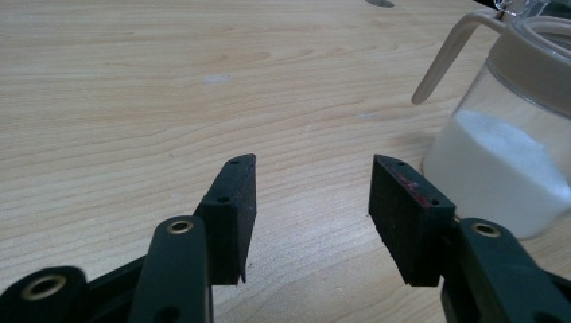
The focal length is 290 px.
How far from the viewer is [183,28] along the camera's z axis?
0.300 m

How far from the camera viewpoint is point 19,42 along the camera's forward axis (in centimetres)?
23.9

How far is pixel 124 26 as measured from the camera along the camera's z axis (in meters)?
0.286

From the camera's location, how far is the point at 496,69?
5.64 inches

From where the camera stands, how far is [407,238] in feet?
0.253

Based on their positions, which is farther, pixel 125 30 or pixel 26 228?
pixel 125 30

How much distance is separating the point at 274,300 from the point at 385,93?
0.206 m

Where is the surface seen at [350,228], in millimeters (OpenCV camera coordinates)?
(35, 36, 155)

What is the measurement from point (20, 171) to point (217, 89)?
0.131 metres

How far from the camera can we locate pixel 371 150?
20.3cm

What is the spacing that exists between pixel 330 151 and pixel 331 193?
3.6cm

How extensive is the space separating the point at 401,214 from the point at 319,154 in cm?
11.4

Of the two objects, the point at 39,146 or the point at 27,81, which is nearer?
the point at 39,146

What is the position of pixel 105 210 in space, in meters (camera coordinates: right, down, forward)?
(-0.088, 0.024, 0.143)

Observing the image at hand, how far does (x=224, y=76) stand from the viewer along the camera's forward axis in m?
0.245

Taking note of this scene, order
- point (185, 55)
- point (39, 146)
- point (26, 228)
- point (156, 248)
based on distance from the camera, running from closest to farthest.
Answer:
point (156, 248) → point (26, 228) → point (39, 146) → point (185, 55)

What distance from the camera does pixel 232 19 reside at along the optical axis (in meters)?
0.335

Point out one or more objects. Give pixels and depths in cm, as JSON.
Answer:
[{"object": "beige handle", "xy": [447, 51], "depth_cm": 18.8}, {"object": "jar", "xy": [505, 155], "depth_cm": 14.2}]
